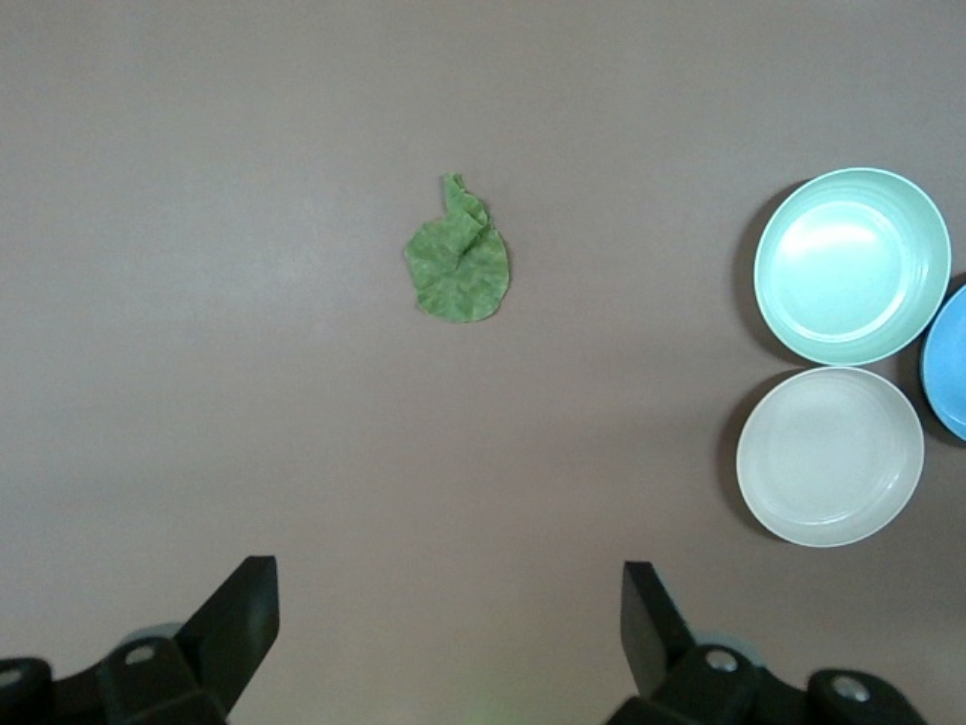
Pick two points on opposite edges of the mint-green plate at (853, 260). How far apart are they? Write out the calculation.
Real span: about 19.7 cm
Opposite edges: (852, 168), (852, 364)
Span in the image = 364 - 168 = 196 px
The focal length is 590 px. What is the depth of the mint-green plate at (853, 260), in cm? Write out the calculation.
Depth = focal length * real span / span in the image = 590 * 19.7 / 196 = 59.3 cm
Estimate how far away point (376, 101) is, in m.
0.59
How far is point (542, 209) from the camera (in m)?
0.60
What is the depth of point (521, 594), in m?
0.66
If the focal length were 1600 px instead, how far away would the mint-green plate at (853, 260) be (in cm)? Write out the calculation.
Depth = focal length * real span / span in the image = 1600 * 19.7 / 196 = 160.8 cm
